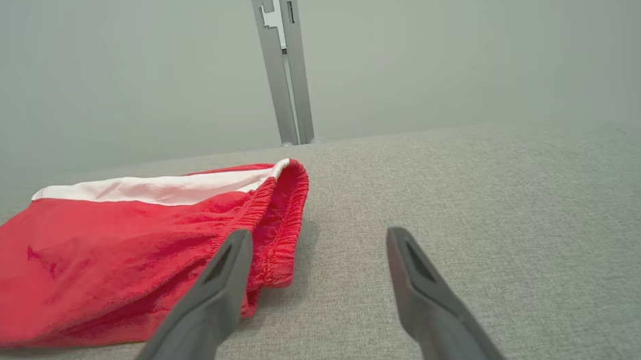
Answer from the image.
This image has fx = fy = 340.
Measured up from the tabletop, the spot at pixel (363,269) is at 0 millimeters.
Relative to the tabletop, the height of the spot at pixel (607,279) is 0 millimeters.
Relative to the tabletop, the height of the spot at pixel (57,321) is 26 millimeters.
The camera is 182 millimeters above the tabletop.
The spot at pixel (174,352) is 122 millimeters above the tabletop.
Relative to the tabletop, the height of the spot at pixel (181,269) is 47 millimeters.
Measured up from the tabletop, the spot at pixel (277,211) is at 38 millimeters.
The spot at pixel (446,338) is 113 millimeters above the tabletop.
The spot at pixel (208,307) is 119 millimeters above the tabletop.
